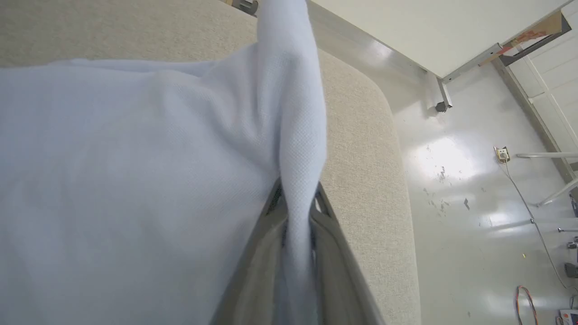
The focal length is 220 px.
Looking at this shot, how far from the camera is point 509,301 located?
3.497ft

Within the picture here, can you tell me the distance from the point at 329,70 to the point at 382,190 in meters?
0.195

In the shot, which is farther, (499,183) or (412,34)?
(499,183)

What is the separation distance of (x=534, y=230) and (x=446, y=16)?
154.8 centimetres

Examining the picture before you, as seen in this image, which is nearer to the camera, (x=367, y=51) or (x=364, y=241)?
(x=364, y=241)

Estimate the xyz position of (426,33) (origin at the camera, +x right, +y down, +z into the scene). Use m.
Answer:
(0.634, -0.595, 1.014)

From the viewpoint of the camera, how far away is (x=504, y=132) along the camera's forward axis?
5.698ft

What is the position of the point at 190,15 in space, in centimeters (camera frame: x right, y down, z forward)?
(-11.3, -16.7, 24.9)

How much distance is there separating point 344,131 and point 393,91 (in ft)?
3.441

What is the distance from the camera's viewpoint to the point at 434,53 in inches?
44.00

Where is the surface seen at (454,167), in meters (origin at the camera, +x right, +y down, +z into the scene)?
(0.911, 0.031, 1.224)

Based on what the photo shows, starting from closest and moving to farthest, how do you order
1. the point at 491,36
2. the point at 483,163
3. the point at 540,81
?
the point at 491,36 → the point at 483,163 → the point at 540,81

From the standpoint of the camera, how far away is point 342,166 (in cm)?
28.1

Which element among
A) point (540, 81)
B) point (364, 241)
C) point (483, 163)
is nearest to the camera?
point (364, 241)

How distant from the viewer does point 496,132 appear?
1.662m

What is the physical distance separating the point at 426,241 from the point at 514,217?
3.080 feet

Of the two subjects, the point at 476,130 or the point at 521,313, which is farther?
the point at 476,130

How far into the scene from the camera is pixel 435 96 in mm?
1391

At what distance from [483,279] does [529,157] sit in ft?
4.907

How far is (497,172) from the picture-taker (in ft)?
4.737

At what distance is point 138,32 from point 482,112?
7.186 ft

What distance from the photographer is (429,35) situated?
1.023 m

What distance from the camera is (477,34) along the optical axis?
1.009 meters
